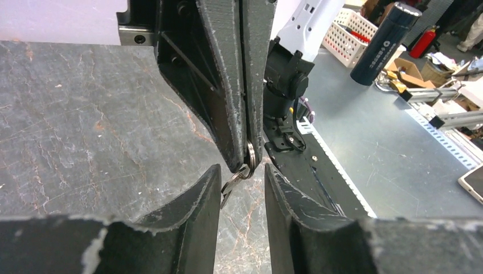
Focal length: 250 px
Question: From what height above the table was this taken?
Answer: approx. 12.6 inches

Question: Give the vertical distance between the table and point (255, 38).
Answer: approx. 10.9 inches

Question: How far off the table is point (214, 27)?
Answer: approx. 11.0 inches

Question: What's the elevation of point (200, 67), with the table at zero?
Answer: approx. 10.0 inches

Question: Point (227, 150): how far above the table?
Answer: approx. 9.1 inches

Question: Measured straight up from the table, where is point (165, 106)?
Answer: approx. 0.0 inches

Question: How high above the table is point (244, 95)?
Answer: approx. 10.1 inches

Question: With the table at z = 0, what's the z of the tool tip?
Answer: approx. 8.0 inches

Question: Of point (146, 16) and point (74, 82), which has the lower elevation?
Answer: point (74, 82)

